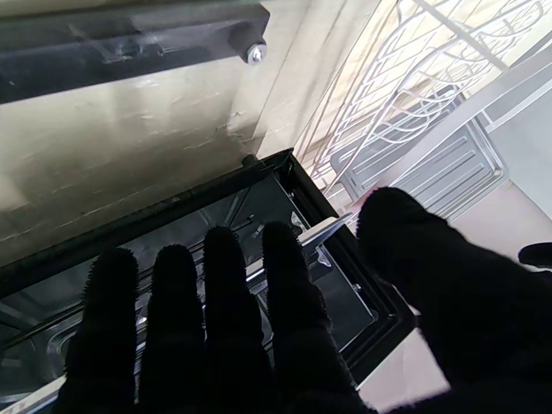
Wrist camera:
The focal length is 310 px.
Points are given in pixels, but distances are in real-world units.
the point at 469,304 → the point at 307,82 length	8.6 in.
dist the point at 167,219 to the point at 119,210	2.0 in.
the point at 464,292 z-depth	2.5 in.
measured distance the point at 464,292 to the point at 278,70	7.3 in.
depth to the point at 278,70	8.2 in.
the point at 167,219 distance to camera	8.6 in.
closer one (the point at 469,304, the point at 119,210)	The point at 469,304.
